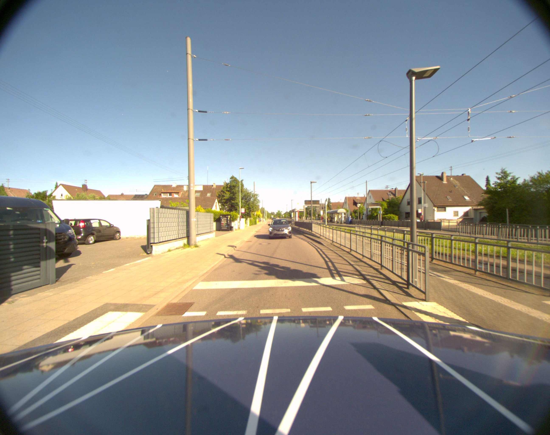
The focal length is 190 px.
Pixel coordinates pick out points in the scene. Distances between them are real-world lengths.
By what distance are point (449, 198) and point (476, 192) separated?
21.8ft

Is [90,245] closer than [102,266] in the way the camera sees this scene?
No

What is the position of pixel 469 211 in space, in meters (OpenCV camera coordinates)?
(35.08, -1.52, 35.07)

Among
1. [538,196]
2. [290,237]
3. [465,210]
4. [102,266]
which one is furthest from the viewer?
[465,210]

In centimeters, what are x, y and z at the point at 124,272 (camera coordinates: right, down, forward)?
(-455, 157, 580)

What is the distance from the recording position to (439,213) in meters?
35.0

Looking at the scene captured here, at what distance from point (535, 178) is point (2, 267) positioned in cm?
3302

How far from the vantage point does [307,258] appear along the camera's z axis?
8012mm

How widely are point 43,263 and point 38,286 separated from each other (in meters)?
0.47

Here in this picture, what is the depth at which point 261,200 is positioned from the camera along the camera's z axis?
39573 millimetres

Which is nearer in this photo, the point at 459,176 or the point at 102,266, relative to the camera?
the point at 102,266

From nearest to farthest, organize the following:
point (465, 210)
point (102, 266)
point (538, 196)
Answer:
1. point (102, 266)
2. point (538, 196)
3. point (465, 210)

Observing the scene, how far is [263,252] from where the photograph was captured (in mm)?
9699

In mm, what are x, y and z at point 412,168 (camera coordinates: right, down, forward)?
(2847, -1052, 4024)

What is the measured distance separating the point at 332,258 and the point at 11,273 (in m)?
8.40

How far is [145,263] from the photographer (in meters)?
6.89

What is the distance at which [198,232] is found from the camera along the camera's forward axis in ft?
39.9

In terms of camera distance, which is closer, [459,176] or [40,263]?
[40,263]

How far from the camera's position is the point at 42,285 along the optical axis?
415cm

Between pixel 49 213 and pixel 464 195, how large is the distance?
172 feet

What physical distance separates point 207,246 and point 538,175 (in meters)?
30.2

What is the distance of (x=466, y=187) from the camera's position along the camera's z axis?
37312 millimetres

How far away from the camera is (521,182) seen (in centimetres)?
1976
